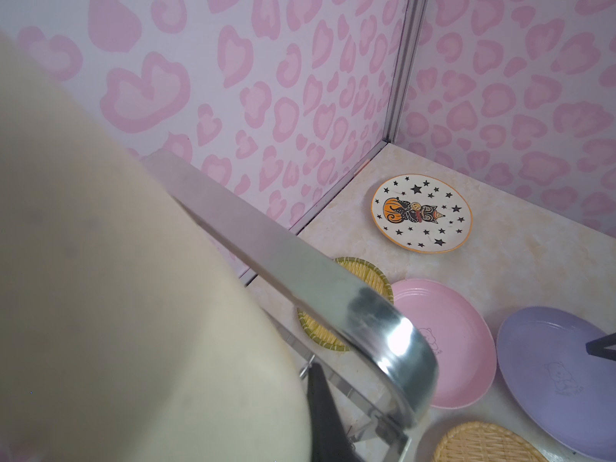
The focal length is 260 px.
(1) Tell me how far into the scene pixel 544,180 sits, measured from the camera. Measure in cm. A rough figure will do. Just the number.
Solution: 65
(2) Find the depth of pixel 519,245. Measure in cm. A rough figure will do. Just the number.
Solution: 57
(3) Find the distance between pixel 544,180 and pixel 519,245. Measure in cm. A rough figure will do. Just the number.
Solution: 20
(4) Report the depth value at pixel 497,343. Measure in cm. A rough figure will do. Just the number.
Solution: 45
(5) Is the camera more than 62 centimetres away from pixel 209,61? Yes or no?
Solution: No
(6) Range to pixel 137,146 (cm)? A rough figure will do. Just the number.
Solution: 30
